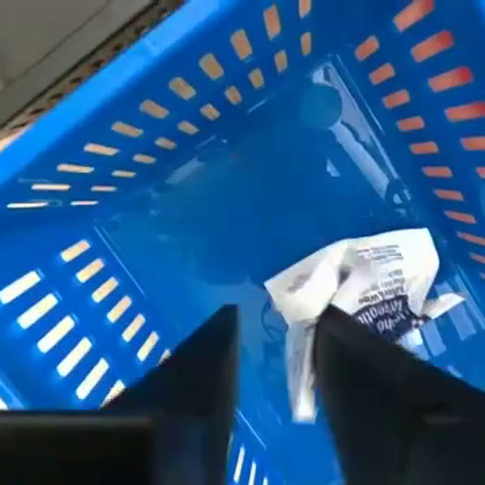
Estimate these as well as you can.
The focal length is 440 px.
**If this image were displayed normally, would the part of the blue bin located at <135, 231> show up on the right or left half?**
Left.

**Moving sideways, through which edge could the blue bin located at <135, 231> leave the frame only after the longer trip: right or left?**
Right.

